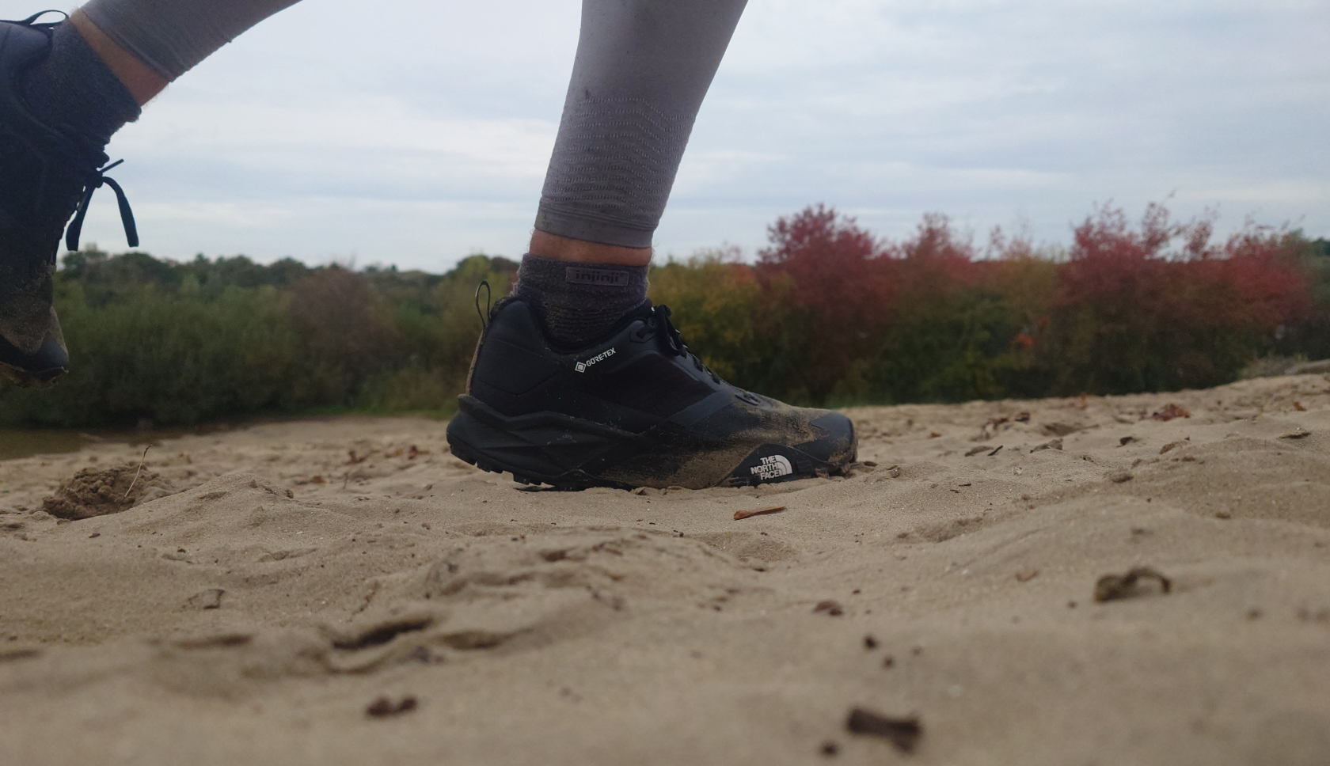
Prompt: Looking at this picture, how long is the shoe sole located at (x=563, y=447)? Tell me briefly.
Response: Looks like 28.6 cm.

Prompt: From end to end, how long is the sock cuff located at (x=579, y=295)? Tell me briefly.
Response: I'd say 9.6 cm.

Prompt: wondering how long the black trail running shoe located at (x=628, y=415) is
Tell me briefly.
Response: around 28.4 cm

